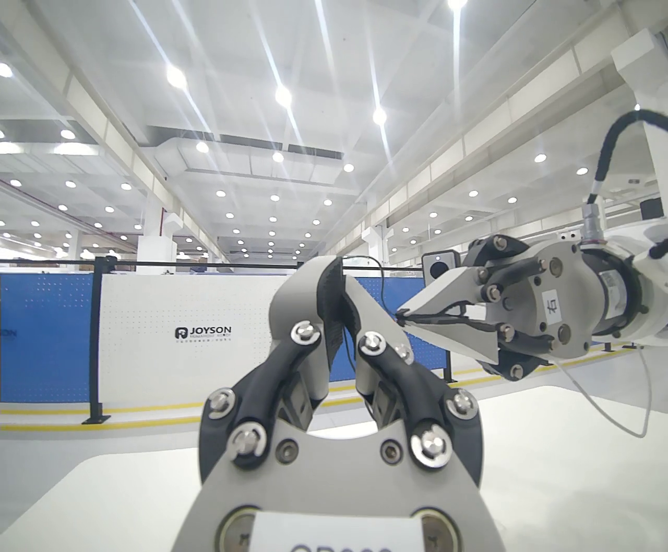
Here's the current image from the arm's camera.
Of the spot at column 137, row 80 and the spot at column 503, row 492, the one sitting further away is the spot at column 137, row 80.
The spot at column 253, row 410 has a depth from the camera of 0.2 feet.
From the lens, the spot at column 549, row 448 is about 1.2 feet away.
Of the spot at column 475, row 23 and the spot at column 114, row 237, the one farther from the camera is the spot at column 114, row 237.
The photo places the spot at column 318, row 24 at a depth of 9.0 feet.
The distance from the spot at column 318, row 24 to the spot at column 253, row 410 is 13.1 feet.
